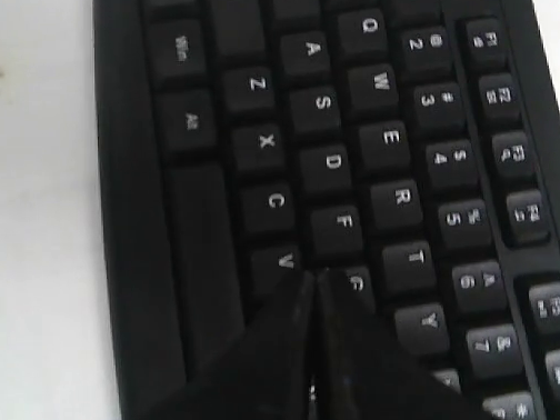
- Quick one: depth of the keyboard at (331,158) (millimetres)? Format: JSON
- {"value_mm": 162}
- distance from camera to point (400,241) (millimetres)? Format: JSON
- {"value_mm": 159}
- What's the range from the camera to point (67,388) (millimetres)? Format: JSON
- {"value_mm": 172}
- Where along the depth axis is point (429,67), counting from the camera (millimetres)? Format: JSON
- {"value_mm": 165}
- depth of point (203,50)
Report lengths in millimetres. Format: JSON
- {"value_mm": 168}
- Is point (247,246) more than 100 mm from where the picture was taken? Format: JSON
- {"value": true}
- depth from camera for point (310,256)
Report lengths in millimetres. Format: JSON
- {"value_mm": 159}
